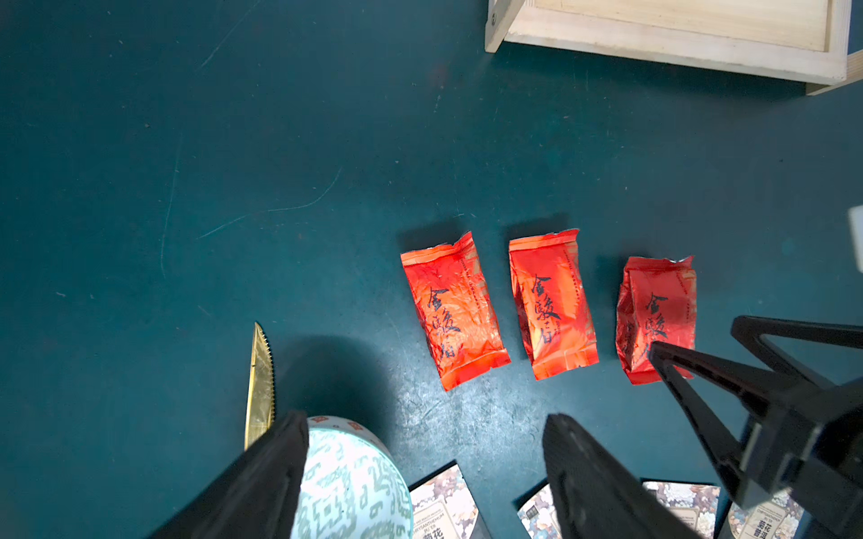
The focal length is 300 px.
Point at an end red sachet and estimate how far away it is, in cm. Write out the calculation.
Location: (558, 335)
Edge pixels: (541, 236), (563, 371)
Size in the image = sqrt((563 - 541)^2 + (371 - 236)^2) = 137 px
Physical size: about 10.0 cm
Depth = focal length * physical size / size in the image = 300 * 10.0 / 137 = 21.9 cm
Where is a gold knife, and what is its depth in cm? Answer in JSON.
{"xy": [262, 377], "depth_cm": 21.9}
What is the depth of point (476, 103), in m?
0.232
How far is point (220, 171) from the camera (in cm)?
21.2
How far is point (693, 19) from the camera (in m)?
0.230
